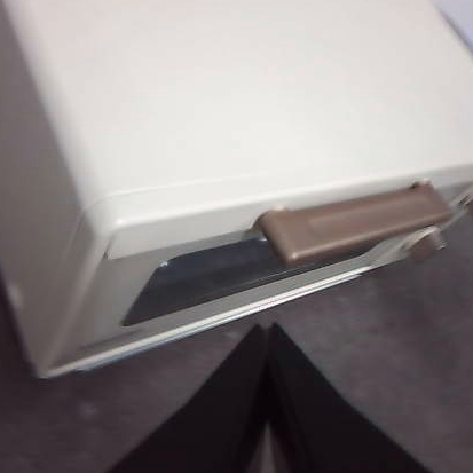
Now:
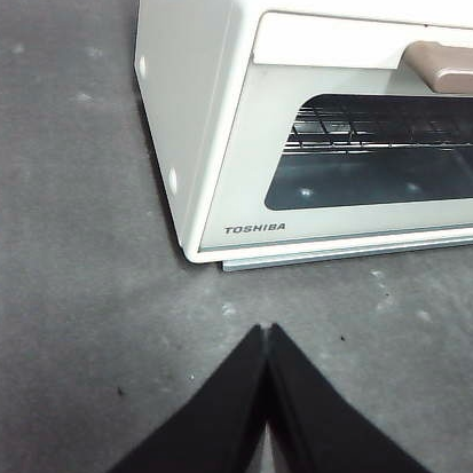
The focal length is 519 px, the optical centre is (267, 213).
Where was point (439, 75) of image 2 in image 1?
[291, 257]
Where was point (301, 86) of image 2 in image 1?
[156, 258]
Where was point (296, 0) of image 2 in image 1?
[149, 214]
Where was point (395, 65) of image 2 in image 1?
[249, 227]
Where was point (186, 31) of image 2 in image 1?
[23, 171]
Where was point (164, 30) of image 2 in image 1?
out of view
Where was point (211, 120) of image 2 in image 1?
[60, 287]
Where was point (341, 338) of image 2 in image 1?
hidden
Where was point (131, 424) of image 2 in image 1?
out of view
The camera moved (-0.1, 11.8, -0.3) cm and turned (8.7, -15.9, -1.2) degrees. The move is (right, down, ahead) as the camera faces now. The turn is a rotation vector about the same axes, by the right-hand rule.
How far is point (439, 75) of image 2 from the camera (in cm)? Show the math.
Same point in image 1: (291, 257)
Lens distortion: small
Without the rotation = (291, 257) rotated by (-8.7, 15.9, 1.2) degrees = (442, 345)
Disparity in y = 345 - 75 = 270 px
Pixels from centre = 345 - 213 = 132 px
Depth = (focal length * move down - pixels from centre * move ahead) / disparity = (519 * 11.8 - 132 * (-0.3)) / 270 = (6124.2 - (-39.6)) / 270 = 6163.8 / 270 = 22.8 cm
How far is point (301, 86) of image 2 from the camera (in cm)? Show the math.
Same point in image 1: (156, 258)
Lens distortion: small
Without the rotation = (156, 258) rotated by (-8.7, 15.9, 1.2) degrees = (299, 337)
Disparity in y = 337 - 86 = 251 px
Pixels from centre = 337 - 213 = 124 px
Depth = (focal length * move down - pixels from centre * move ahead) / disparity = (519 * 11.8 - 124 * (-0.3)) / 251 = (6124.2 - (-37.2)) / 251 = 6161.4 / 251 = 24.5 cm
